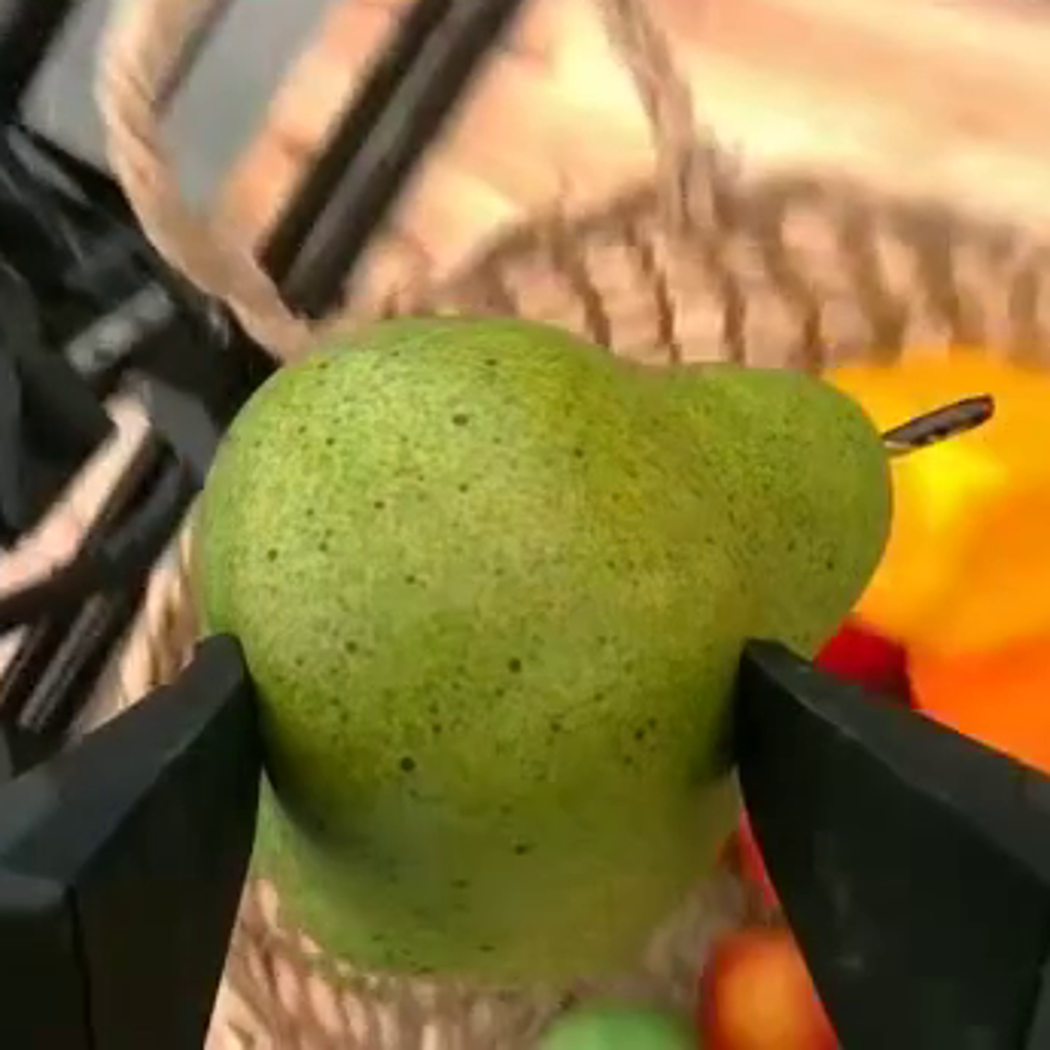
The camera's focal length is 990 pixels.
Viewing this photo the right way up, on which side of the yellow pepper @ (1018, 503) does the green pear appear: right or left? left
Is the sign of range_to(the green pear) minus range_to(the yellow pepper @ (1018, 503)) positive or negative? negative
From the camera's view, which side of the green pear should I push, right or left, to slide it away from the yellow pepper @ (1018, 503)? right
With two side-by-side cameras at this spot, which would have the bigger pixel offset between views: the green pear or the yellow pepper @ (1018, 503)? the green pear
